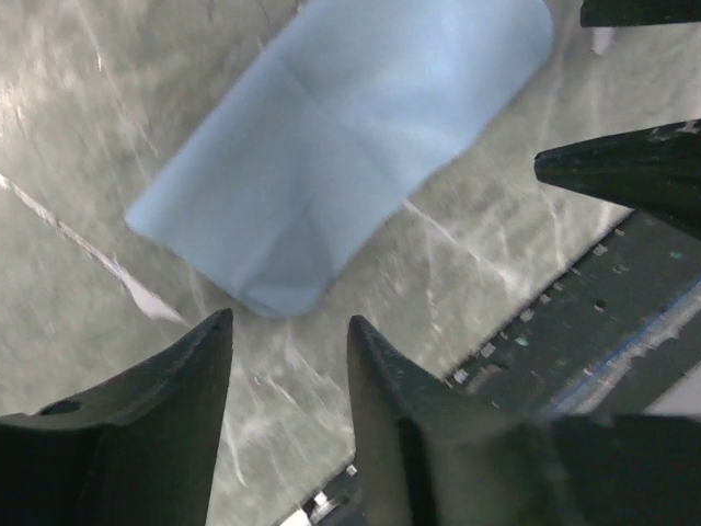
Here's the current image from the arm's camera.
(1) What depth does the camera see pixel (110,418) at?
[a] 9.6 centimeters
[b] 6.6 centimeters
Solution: [b] 6.6 centimeters
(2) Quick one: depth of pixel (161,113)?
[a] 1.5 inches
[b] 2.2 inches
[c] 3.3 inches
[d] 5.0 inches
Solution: [d] 5.0 inches
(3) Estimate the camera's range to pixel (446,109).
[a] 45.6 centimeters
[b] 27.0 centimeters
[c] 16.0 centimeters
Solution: [c] 16.0 centimeters
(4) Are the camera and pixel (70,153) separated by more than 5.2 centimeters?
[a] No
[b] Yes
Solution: [b] Yes
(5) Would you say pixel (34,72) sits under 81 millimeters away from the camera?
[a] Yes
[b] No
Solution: [b] No
